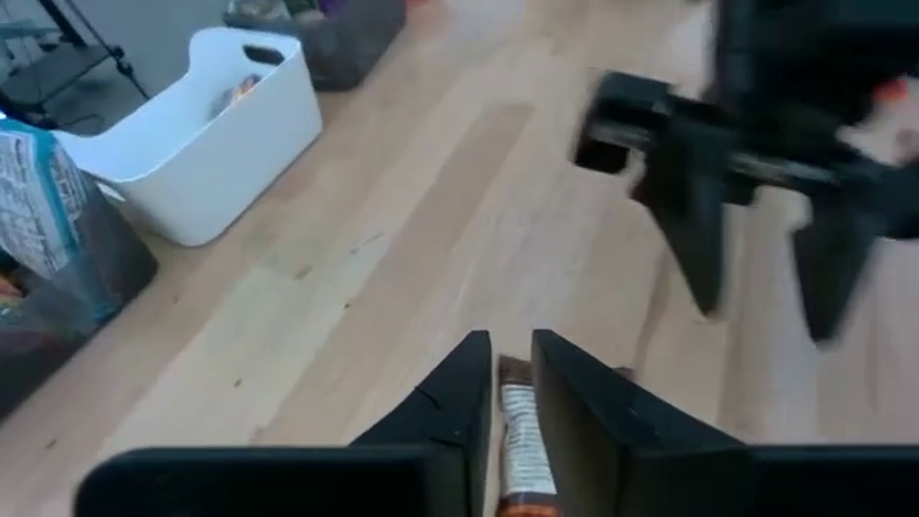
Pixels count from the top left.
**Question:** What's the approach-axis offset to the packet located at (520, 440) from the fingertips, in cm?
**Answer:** 9.8 cm

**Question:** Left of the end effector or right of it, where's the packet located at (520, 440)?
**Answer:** Right

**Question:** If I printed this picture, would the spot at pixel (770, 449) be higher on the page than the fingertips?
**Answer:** No

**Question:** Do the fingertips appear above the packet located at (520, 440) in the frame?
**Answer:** Yes

